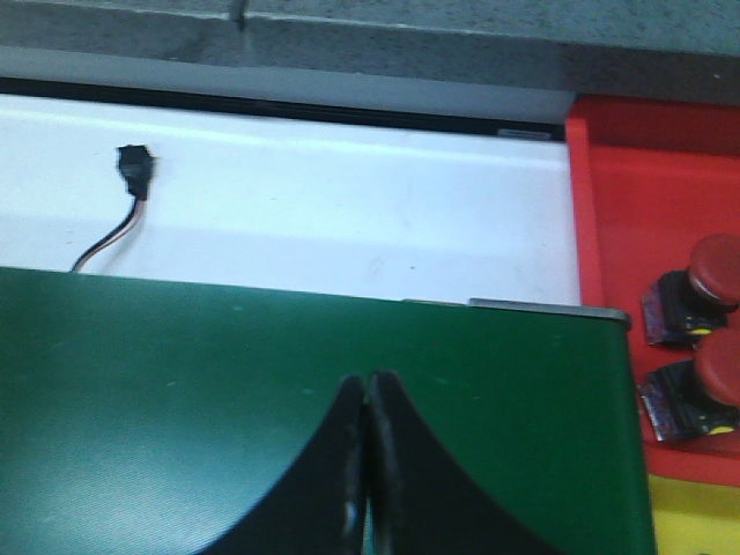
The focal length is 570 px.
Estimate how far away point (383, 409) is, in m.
0.10
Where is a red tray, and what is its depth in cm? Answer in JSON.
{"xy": [653, 164], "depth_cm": 40.2}
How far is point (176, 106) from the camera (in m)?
0.44
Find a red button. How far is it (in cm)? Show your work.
Location: (718, 355)
Edge pixels: (717, 330), (717, 400)
Apparent size = 400 − 330 = 70 px
Actual size ≈ 3.2 cm
Depth = focal length × actual size / apparent size = 570 × 3.2 / 70 = 26.1 cm
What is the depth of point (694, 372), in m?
0.27
